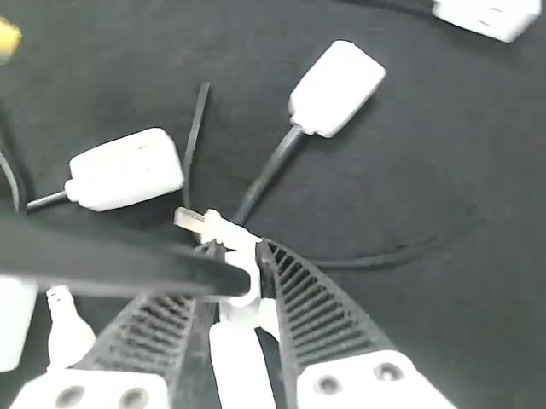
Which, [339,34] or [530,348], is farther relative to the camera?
[339,34]

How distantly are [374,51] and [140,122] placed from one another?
152mm

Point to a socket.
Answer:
(125, 169)

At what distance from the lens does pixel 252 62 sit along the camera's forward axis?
0.24m

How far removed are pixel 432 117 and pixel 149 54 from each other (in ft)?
0.58

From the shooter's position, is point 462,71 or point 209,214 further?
point 462,71

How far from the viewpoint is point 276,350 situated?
197 millimetres

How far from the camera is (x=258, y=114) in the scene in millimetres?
231

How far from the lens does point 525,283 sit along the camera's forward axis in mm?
218

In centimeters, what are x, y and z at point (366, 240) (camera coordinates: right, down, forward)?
(5.5, 2.3, 21.7)

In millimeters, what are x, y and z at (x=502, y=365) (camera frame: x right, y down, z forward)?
(124, 88, 205)

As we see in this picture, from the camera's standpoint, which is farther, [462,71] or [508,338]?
[462,71]

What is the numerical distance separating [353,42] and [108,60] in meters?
0.15

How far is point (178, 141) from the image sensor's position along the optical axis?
22.3 cm

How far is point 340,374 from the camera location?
0.08 m

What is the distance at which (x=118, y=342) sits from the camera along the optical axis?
0.09 meters

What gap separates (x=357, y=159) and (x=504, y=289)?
0.354 ft

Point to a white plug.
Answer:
(229, 238)

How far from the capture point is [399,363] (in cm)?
7.8
